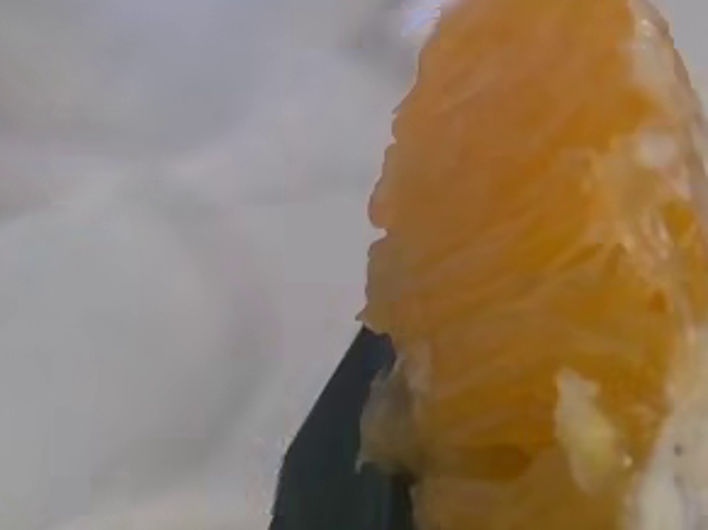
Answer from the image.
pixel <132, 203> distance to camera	44 centimetres
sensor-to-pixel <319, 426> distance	7 centimetres
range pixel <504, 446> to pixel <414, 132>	3 centimetres
